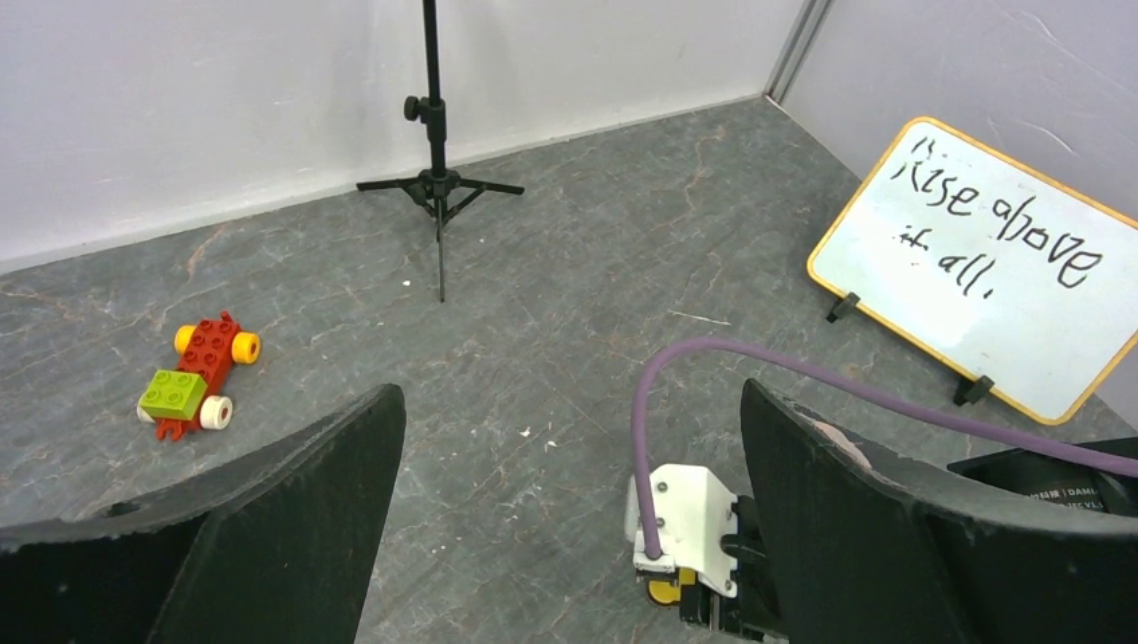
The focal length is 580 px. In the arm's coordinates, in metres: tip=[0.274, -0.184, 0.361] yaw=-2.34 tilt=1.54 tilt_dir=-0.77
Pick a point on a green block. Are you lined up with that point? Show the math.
Green block: at (176, 392)
Going straight down, the gripper lands at: (511, 640)
Offset right in the image ~ -0.268 m
Offset up in the image ~ 0.153 m
Image right, in the arm's axes = (cos(yaw), sin(yaw)) = (cos(-2.34), sin(-2.34)) = (-0.696, -0.718)
Image up, in the arm's axes = (-sin(yaw), cos(yaw)) = (0.718, -0.696)
Move = offset right * image right + offset up * image up = -0.268 * (-0.696, -0.718) + 0.153 * (0.718, -0.696) = (0.296, 0.086) m
Goal = tip + move = (0.274, -0.184) + (0.296, 0.086) = (0.570, -0.098) m
Distance to move = sqrt(0.296**2 + 0.086**2) = 0.308 m
Lined up (within 0.02 m)? 0.308 >= 0.02, so no
